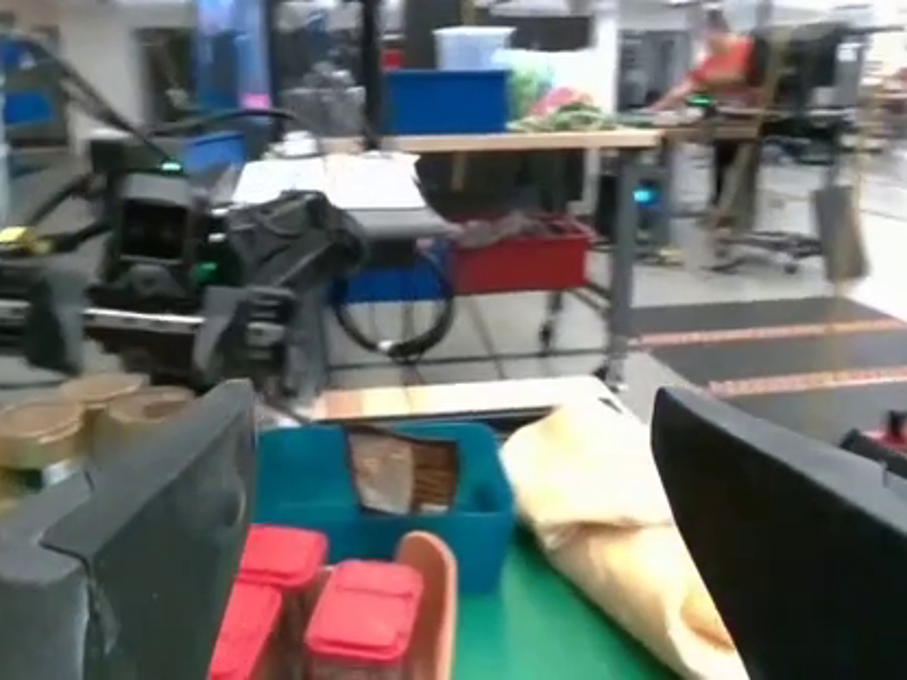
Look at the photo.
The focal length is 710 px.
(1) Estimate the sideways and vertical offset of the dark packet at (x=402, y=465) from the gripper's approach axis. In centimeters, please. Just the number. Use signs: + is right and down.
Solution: (-0.8, 22.2)
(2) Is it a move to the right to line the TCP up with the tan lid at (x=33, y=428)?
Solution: No
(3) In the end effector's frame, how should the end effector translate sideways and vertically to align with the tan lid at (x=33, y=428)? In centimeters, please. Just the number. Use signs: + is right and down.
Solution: (-25.5, 19.4)
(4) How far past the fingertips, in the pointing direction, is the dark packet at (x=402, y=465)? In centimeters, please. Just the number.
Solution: 30.9
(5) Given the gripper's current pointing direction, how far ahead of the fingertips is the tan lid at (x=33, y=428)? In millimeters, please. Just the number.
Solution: 310
